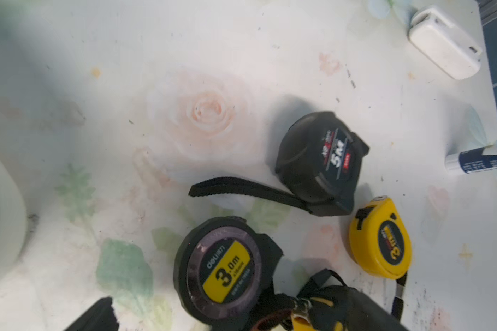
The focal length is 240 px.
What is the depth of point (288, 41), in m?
0.246
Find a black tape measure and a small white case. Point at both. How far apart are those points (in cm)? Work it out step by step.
Black tape measure: at (228, 257), depth: about 14.9 cm
Small white case: at (437, 35), depth: about 29.7 cm
Gap in the image plane: about 33.5 cm
Depth gap = 29.7 - 14.9 = 14.8 cm
Distance = sqrt(gap in the image plane^2 + depth gap^2) = sqrt(33.5^2 + 14.8^2) = 36.6 cm
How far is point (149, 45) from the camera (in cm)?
19.5
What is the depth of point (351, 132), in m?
0.198
